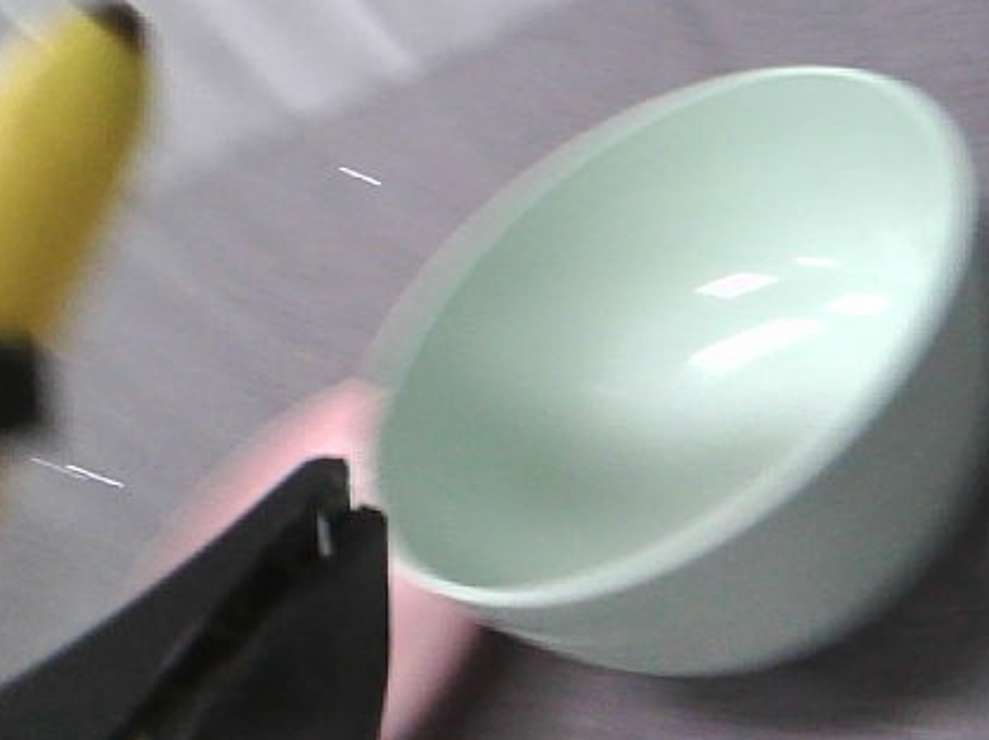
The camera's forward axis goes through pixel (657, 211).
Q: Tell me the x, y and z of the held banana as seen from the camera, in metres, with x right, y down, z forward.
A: (-0.141, -0.002, 0.258)
